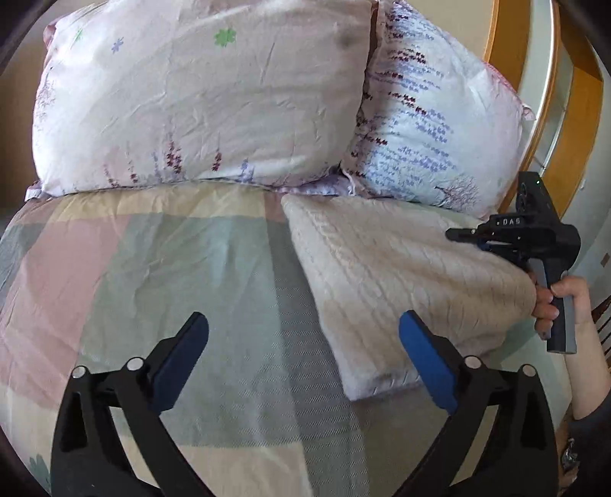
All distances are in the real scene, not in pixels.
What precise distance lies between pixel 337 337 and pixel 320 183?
0.885ft

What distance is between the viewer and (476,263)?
0.204 metres

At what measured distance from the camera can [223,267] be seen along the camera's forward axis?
0.650ft

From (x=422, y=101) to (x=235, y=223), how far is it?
13.45 inches

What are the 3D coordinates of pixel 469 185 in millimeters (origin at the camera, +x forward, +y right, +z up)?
(368, 326, 126)

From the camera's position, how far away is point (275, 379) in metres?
0.142

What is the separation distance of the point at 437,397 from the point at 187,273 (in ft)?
0.640

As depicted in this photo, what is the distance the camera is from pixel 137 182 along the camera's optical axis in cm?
24.6

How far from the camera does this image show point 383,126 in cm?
32.7

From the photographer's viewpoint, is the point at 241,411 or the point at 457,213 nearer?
the point at 241,411

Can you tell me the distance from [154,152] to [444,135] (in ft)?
1.414

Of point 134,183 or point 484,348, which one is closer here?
point 484,348

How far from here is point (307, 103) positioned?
0.795 ft

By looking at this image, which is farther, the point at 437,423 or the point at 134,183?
the point at 134,183

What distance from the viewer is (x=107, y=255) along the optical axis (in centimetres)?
16.8

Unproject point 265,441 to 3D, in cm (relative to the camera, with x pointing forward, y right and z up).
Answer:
(10.6, -2.4, -11.7)

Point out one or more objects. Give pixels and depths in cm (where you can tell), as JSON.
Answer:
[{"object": "pastel checked bedcover", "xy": [152, 275], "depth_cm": 17.4}, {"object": "cream ribbed knit garment", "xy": [385, 275]}]

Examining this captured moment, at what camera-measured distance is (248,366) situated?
0.143 meters
